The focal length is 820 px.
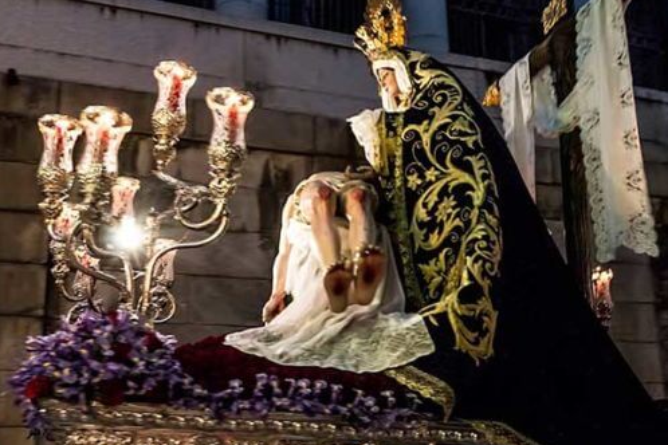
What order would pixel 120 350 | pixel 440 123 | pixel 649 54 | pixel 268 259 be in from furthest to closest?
1. pixel 649 54
2. pixel 268 259
3. pixel 440 123
4. pixel 120 350

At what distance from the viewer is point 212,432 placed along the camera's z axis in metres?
3.87

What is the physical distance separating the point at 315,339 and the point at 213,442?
0.85 meters

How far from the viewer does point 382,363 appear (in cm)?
414

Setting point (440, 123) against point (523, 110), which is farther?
point (523, 110)

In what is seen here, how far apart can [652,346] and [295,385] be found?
634 centimetres

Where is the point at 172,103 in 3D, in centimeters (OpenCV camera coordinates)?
(-104, -77, 527)

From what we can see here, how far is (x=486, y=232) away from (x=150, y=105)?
13.6ft

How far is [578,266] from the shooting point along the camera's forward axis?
19.2 ft

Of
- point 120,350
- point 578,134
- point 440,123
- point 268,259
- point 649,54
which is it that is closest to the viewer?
point 120,350

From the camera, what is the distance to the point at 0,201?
6.82m

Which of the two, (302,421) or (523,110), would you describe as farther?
(523,110)

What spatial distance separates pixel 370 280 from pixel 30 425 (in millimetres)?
1962

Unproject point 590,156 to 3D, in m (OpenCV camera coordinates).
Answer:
(1.73, -0.45, 5.57)

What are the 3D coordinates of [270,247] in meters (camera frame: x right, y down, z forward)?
(-0.60, 0.23, 7.73)

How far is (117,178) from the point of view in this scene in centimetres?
599

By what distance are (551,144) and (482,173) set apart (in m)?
4.92

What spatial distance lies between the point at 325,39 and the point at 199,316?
3691 millimetres

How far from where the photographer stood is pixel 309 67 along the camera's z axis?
910 cm

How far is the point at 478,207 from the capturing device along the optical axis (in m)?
4.63

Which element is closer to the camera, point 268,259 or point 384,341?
point 384,341

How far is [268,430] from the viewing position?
3931 millimetres

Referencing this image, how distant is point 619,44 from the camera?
5.47 metres
